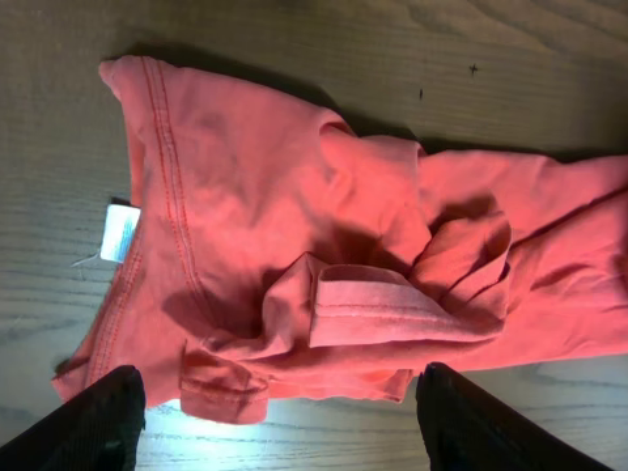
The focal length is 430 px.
Between the surface at 128,389 and the surface at 323,204, the one closer to the camera is the surface at 128,389.
Looking through the camera, the surface at 559,255 is about 31 centimetres away.
Between the surface at 106,109 and the surface at 390,155, the greater distance from the camera belongs to the surface at 390,155.
From the lens, the surface at 274,259 is about 24 centimetres away.
Measured point to point, the surface at 106,109 and the surface at 323,204 are 13 centimetres apart.
The estimated depth of the surface at 101,356 from the camera is 23 centimetres.
